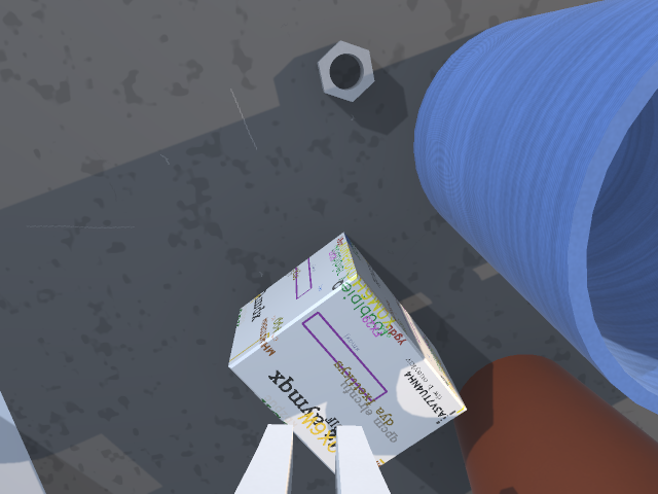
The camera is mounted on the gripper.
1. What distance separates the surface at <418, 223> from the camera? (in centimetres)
19 cm.
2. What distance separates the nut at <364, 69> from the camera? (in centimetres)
16 cm.
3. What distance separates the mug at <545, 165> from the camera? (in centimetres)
9 cm.
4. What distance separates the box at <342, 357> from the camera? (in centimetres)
16 cm.
